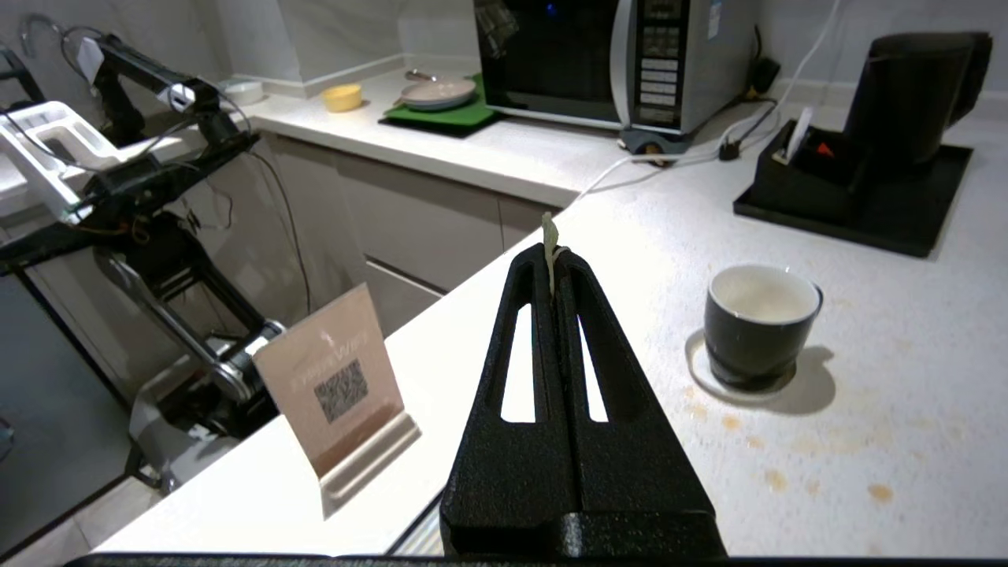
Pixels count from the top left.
If the camera had to dodge the black kettle, which way should it dodge, left or right?
left
If a tracker's offset is estimated x minus true x (rightward positive), and it put the estimate on the black kettle when the truth was the black cup, is the offset negative or positive?
positive
A time-of-flight sensor at the camera times light round trips. Which gives the longer round trip: the black kettle or the black cup?
the black kettle
Before grasping, the arm should get the black cup into the image centre. Should the camera yaw left or right?
right
